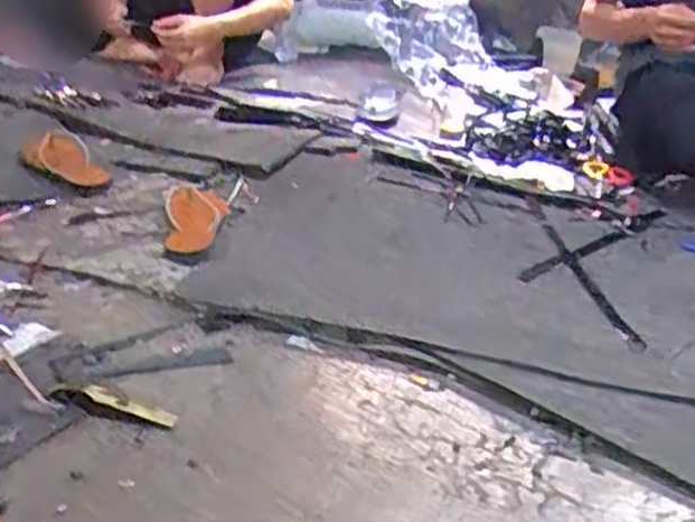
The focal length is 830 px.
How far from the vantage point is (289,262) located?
1307mm

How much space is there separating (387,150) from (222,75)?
49.6 centimetres

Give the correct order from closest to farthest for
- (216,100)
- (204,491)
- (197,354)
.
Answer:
(204,491)
(197,354)
(216,100)

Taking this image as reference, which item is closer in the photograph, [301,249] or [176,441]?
[176,441]

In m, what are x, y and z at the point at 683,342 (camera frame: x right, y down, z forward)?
(0.478, 0.116, 1.157)

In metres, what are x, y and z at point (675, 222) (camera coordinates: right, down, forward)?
(0.623, -0.073, 1.545)

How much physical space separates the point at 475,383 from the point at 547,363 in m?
0.10

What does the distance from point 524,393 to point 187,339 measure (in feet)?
1.44

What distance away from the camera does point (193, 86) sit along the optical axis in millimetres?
1879

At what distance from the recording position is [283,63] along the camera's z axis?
214.4cm

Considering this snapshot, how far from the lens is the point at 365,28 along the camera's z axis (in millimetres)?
2075

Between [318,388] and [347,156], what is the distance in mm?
639

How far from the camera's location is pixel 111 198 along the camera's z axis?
1.40 meters

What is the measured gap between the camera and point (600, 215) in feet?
5.13

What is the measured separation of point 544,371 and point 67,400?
580 mm

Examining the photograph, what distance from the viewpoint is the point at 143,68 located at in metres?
1.94

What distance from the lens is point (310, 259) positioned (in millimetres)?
1303

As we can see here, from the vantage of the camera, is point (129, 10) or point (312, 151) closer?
point (312, 151)

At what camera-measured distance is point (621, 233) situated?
1.53m

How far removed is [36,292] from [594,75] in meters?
1.42

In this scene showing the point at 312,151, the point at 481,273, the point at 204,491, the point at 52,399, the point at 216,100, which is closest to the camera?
the point at 204,491

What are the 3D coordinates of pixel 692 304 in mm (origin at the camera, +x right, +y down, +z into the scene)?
(527, 66, 1242)

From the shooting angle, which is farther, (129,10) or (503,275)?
(129,10)
